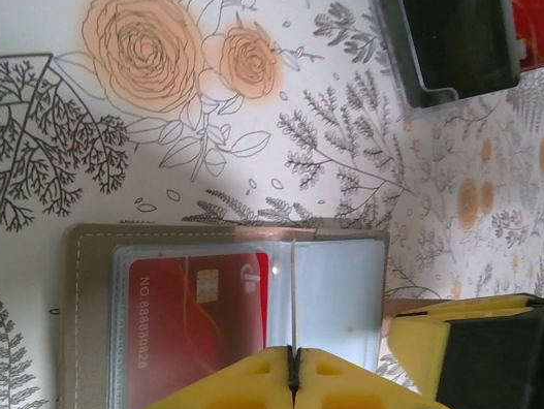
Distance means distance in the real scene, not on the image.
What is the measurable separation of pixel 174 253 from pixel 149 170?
0.091 ft

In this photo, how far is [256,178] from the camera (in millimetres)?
161

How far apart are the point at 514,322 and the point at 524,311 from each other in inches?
0.50

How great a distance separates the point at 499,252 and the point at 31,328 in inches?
14.36

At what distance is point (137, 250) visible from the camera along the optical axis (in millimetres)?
123

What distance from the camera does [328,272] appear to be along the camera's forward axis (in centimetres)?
17.6

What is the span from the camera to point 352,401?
0.222ft

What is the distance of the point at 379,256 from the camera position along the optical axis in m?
0.202

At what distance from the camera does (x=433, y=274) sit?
26.6 centimetres

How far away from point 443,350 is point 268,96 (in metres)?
0.127

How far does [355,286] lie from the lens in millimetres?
190

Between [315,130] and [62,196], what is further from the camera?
[315,130]

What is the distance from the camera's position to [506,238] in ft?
1.198

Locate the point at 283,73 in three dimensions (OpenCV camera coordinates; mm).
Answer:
(5, -54, 170)

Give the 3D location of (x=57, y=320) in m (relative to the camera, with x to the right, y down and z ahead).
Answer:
(-0.060, 0.033, 0.113)

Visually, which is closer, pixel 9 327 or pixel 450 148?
pixel 9 327

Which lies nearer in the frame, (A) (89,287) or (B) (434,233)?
(A) (89,287)

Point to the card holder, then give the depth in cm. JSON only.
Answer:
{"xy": [86, 323], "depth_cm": 11.7}
